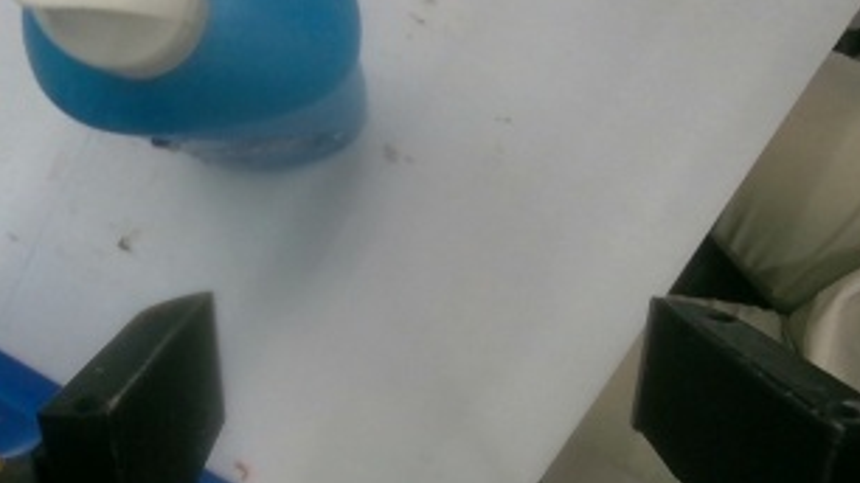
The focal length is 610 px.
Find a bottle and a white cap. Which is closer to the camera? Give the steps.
Bottle: pixel (203, 63), depth ≈ 13.6 cm
White cap: pixel (122, 21), depth ≈ 11.6 cm
Depths: 11.6 < 13.6
Closer to the camera: white cap
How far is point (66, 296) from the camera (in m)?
0.32
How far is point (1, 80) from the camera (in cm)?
29.9
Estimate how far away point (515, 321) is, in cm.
32.2
